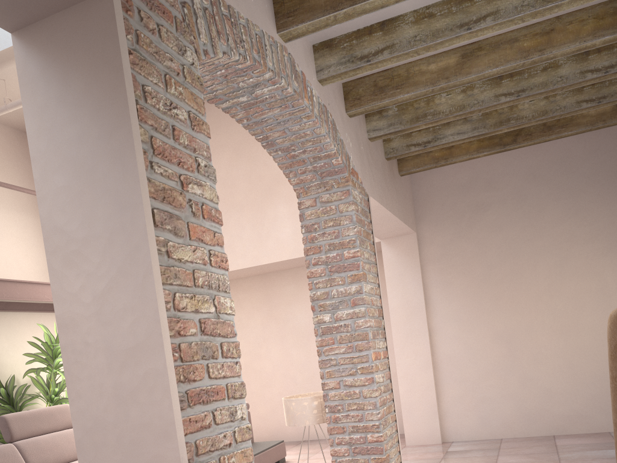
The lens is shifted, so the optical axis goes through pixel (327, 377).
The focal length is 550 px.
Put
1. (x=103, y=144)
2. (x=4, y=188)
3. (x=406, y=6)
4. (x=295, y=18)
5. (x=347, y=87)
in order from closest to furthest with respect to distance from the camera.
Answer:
(x=103, y=144) → (x=295, y=18) → (x=406, y=6) → (x=347, y=87) → (x=4, y=188)

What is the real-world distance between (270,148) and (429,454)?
325 centimetres

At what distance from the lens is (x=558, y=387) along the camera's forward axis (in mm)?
5439

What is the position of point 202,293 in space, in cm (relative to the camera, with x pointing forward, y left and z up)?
(180, 41, 28)

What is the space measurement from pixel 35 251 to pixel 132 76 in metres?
5.94

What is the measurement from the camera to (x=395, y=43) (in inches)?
117

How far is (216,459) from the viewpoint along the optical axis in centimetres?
178

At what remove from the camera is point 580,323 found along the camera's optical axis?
209 inches

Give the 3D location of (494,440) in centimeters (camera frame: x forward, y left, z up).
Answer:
(564, -173, -65)

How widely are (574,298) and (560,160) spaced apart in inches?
52.3

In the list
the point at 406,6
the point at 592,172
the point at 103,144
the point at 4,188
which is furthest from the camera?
the point at 4,188

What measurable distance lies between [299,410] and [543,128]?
3.23 metres

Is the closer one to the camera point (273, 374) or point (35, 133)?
point (35, 133)

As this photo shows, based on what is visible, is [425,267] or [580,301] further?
[425,267]

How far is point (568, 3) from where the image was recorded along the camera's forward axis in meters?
2.71

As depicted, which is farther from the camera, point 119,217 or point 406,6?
point 406,6

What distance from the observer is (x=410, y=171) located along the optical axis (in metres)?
5.11

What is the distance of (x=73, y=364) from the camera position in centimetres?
169

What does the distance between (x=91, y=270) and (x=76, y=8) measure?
29.2 inches

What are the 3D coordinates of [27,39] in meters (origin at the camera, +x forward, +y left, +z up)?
(1.64, 0.90, 1.01)

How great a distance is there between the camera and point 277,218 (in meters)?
6.30

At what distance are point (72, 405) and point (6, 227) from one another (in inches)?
226

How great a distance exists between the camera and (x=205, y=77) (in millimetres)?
2399
